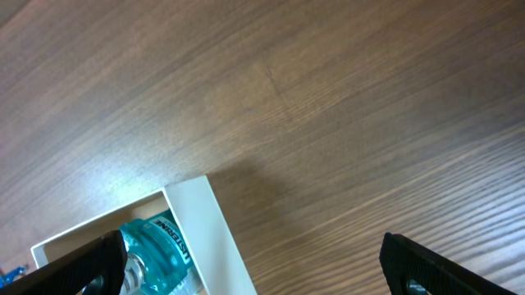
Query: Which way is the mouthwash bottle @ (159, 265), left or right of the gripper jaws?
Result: left
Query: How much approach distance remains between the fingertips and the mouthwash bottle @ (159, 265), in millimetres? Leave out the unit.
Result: 95
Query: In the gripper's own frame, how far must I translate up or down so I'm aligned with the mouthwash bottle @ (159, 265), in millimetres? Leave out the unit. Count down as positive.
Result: 121
